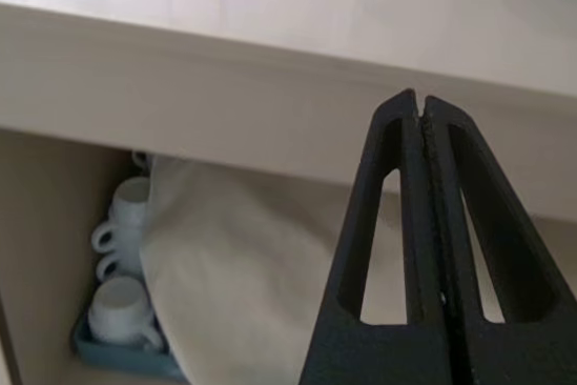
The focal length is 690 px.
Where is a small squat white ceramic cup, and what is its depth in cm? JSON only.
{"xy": [120, 318], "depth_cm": 77.3}
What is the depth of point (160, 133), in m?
0.498
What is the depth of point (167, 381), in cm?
79.2
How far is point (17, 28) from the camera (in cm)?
45.9
